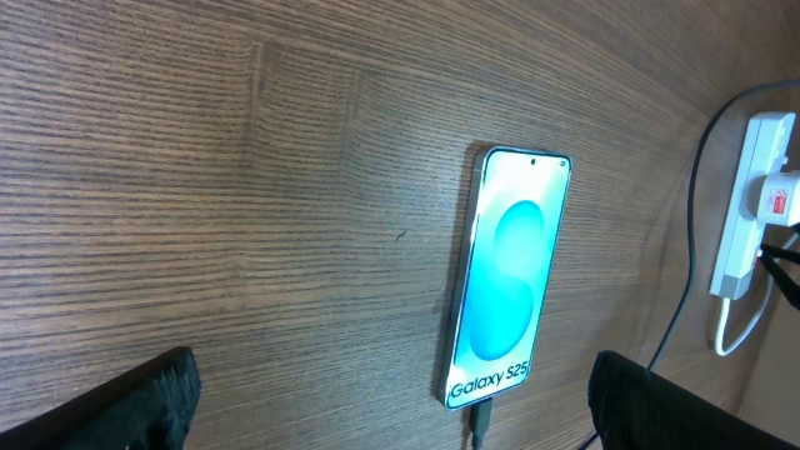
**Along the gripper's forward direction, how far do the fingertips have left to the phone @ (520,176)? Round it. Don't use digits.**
five inches

